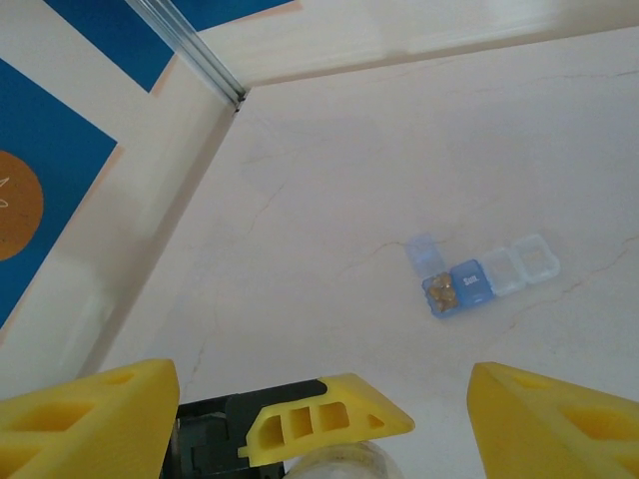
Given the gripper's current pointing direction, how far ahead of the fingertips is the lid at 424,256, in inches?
12 inches or so.

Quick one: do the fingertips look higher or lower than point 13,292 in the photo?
In the photo, the fingertips appear lower than point 13,292.

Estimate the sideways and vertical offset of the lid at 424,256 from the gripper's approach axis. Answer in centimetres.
You'd move 11 centimetres right and 13 centimetres down.

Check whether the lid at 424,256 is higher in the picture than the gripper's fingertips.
Yes.

